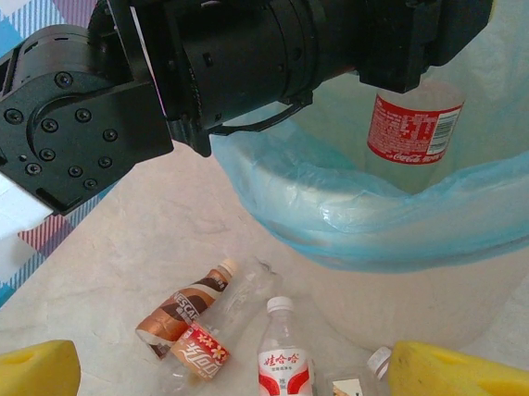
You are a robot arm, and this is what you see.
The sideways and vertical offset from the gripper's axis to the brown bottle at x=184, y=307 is 59 millimeters left and 235 millimeters down.
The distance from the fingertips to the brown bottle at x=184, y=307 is 392 millimeters.
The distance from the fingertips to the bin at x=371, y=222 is 124 millimeters.
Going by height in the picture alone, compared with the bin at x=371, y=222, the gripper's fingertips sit lower.
